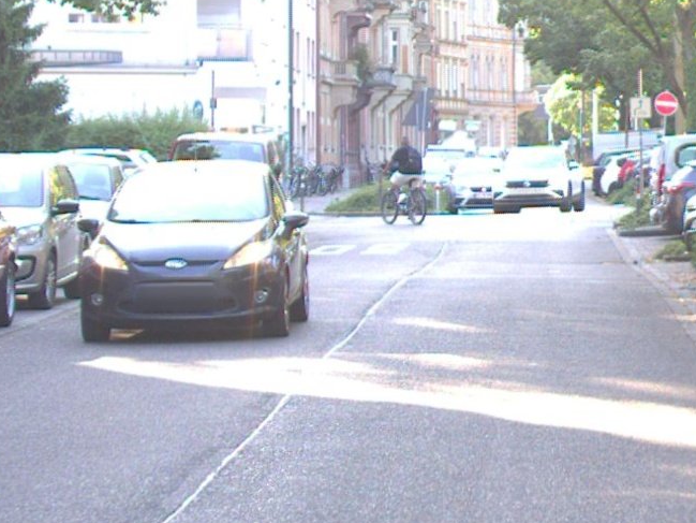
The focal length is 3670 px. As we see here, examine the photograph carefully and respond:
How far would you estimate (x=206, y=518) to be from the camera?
15718mm

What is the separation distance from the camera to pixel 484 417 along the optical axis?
21266mm

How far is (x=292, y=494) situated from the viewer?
16.6 meters

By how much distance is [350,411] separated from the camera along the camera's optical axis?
2163cm

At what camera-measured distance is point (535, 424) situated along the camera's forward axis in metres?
21.0

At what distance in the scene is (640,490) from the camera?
16931 mm

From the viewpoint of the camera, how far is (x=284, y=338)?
29.6 metres

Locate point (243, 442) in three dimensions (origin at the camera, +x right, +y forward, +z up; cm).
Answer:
(-54, 1935, -94)

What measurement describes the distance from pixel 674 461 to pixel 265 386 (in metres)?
5.86

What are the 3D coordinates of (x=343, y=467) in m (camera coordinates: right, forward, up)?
(-0.02, 17.92, -1.00)

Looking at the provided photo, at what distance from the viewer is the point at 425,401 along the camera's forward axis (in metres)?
22.6

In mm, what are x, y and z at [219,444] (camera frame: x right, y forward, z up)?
(-670, 19358, -946)

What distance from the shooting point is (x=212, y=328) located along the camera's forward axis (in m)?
31.5
